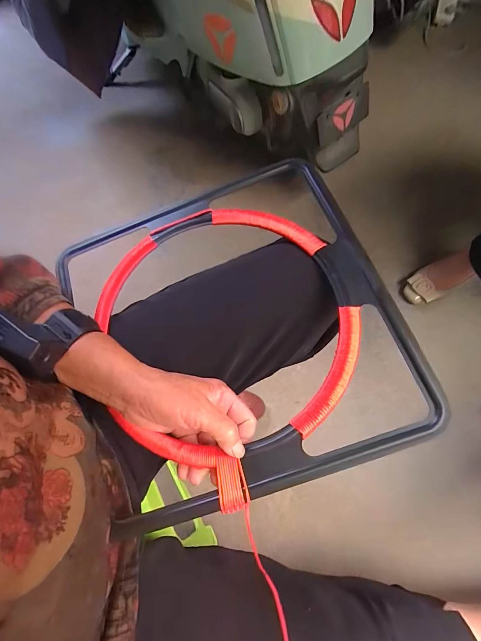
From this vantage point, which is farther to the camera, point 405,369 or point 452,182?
point 452,182

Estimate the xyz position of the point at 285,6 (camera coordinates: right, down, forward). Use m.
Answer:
(0.072, -0.540, 0.590)

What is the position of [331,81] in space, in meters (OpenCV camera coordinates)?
(0.179, -0.482, 0.690)

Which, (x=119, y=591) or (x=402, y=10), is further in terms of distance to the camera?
(x=402, y=10)

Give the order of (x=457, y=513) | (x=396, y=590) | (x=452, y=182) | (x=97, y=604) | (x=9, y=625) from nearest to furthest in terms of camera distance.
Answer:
(x=9, y=625) → (x=97, y=604) → (x=396, y=590) → (x=457, y=513) → (x=452, y=182)

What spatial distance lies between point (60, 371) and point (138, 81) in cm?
173.0

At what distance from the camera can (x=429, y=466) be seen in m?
0.664

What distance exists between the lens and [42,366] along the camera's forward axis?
9.06 inches

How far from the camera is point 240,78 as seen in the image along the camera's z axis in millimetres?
837

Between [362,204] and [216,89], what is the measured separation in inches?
22.10

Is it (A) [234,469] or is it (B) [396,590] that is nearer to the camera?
(A) [234,469]

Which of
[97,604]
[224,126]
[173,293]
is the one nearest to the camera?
[97,604]

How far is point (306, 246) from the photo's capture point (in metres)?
0.334

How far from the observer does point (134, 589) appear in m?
0.243

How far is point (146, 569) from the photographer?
34.3 centimetres

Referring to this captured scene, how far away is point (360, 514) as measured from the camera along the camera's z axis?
2.051 ft

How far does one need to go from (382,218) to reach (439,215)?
0.515ft

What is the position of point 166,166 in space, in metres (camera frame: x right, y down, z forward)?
(-0.304, -0.598, 1.254)

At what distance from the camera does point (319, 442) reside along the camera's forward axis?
69.3 cm

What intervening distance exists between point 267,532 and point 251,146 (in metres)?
1.083

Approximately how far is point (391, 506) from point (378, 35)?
5.278 ft

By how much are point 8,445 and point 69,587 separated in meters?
0.103

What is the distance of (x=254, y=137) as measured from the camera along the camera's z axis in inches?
39.81
